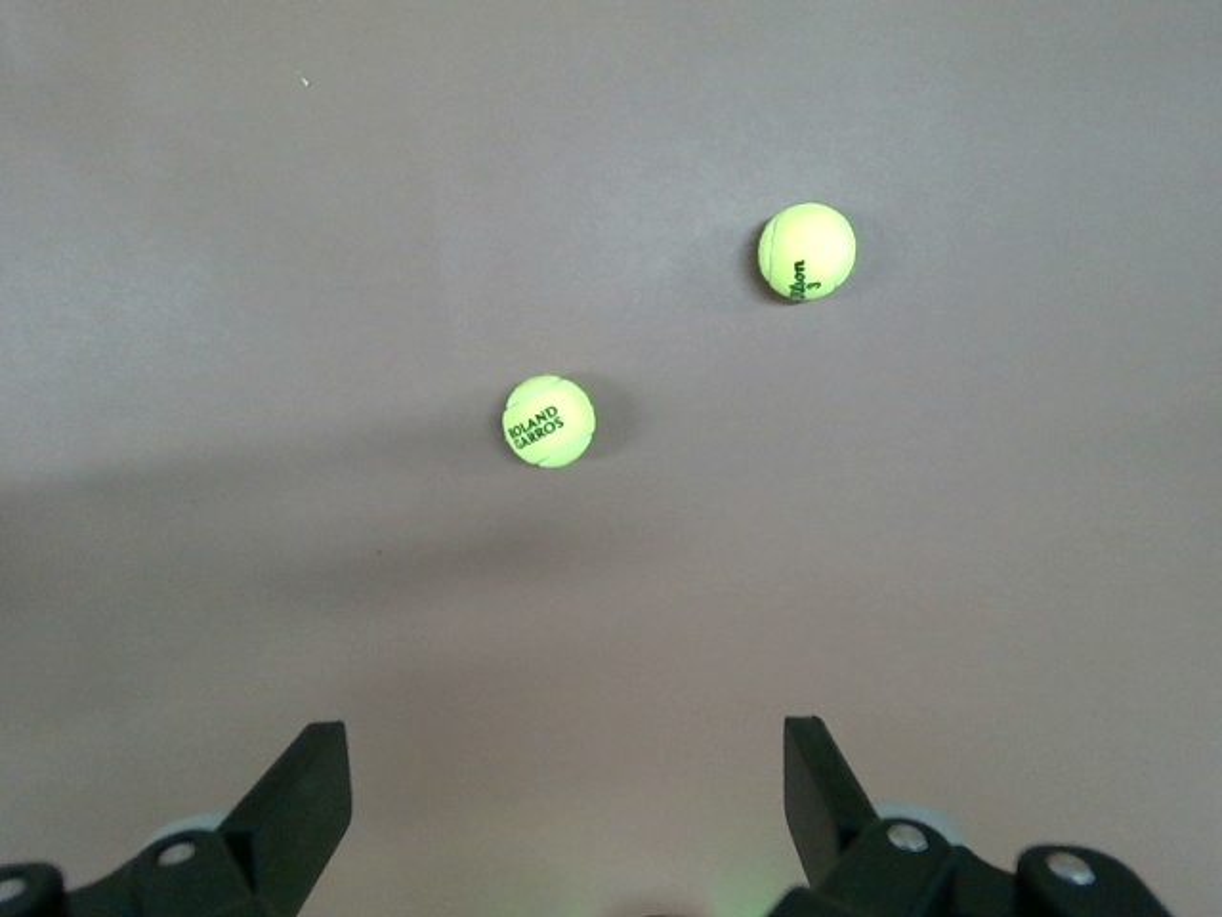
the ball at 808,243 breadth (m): 0.066
